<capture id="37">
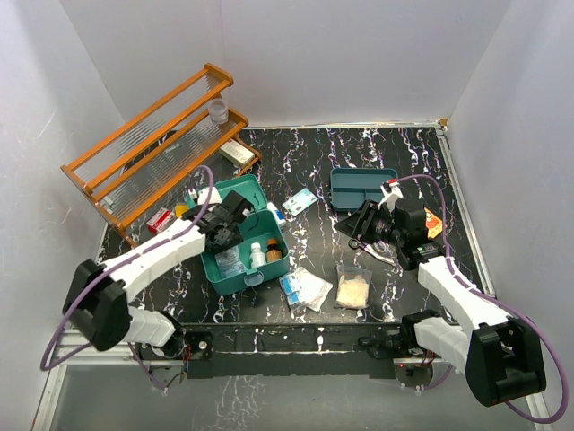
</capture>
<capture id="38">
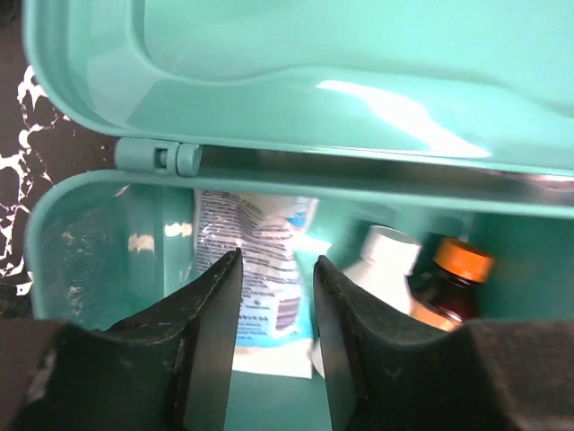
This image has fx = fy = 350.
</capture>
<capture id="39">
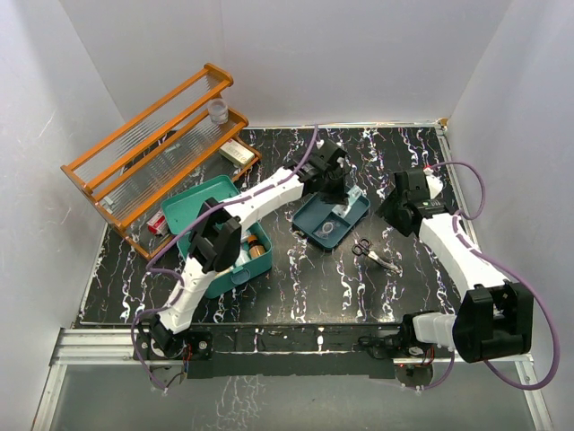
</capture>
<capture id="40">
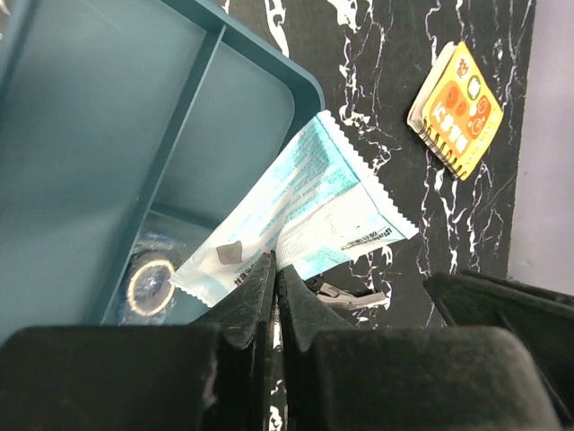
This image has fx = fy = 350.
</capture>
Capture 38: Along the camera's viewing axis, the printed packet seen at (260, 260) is 209 millimeters out.
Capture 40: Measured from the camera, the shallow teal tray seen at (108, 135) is 187 millimeters away.
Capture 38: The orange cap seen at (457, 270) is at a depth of 209 millimeters.
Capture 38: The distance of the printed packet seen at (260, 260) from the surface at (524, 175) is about 138 millimeters.
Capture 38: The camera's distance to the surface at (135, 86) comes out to 102 millimeters.
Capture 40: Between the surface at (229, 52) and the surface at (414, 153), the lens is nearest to the surface at (229, 52).
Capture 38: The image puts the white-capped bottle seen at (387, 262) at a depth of 201 millimeters.
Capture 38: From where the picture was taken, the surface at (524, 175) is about 112 millimeters away.
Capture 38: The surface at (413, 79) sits 112 millimeters from the camera.
